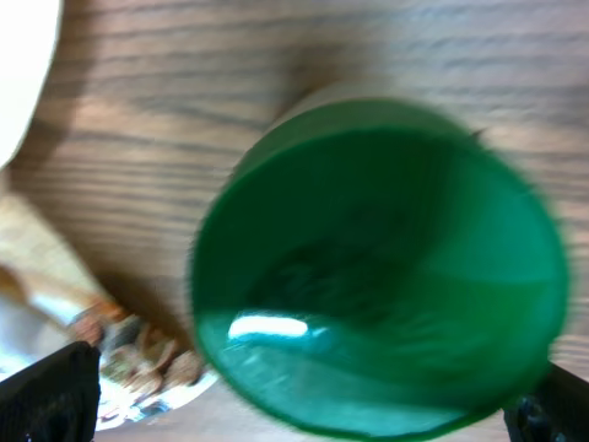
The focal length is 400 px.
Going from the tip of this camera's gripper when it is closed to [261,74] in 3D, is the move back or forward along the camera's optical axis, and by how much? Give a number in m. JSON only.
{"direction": "forward", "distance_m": 0.040}

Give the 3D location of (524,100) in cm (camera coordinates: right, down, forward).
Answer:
(7.7, -4.0, 12.9)

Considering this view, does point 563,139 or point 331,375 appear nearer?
point 331,375

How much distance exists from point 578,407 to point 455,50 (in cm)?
10.5

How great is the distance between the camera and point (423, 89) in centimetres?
13.1

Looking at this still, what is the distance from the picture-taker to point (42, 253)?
0.149 m

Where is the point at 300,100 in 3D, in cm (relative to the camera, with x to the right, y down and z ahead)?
(0.2, -4.2, 13.7)

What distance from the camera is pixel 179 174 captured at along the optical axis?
6.00 inches

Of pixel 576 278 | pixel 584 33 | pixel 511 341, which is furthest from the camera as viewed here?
pixel 576 278

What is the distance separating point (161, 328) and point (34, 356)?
0.058 m

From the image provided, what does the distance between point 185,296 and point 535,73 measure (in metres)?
0.157

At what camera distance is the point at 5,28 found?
108 millimetres

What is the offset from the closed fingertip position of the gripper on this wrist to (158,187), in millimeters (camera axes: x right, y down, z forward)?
(-55, -48, 60)

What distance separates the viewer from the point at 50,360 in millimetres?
82

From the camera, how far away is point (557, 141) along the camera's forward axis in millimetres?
133

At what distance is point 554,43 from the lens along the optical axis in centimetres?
12.2

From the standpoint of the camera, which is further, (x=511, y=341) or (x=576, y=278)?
(x=576, y=278)

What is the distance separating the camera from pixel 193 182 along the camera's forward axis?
15.3 centimetres

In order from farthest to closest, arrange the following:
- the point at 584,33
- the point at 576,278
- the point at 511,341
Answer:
1. the point at 576,278
2. the point at 584,33
3. the point at 511,341

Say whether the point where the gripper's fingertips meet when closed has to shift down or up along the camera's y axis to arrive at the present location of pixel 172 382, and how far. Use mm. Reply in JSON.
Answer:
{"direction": "down", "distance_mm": 34}

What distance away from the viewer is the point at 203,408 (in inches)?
7.87

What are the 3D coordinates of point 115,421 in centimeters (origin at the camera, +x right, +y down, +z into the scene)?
(-8.1, 9.1, 18.2)

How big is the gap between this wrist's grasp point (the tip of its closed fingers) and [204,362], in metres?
0.105

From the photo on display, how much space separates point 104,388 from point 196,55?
12.3 centimetres

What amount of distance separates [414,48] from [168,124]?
89 millimetres

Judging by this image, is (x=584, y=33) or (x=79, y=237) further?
(x=79, y=237)
